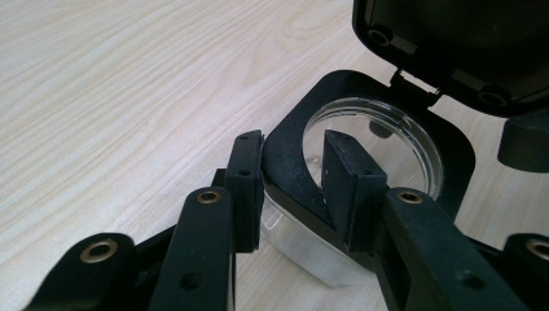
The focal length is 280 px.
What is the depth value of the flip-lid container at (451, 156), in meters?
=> 0.118
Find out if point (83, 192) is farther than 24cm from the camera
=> no
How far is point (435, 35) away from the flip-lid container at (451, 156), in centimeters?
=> 5.0
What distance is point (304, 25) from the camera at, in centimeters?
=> 27.9
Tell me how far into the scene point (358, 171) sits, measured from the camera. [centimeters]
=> 7.9
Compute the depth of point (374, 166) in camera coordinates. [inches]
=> 3.2
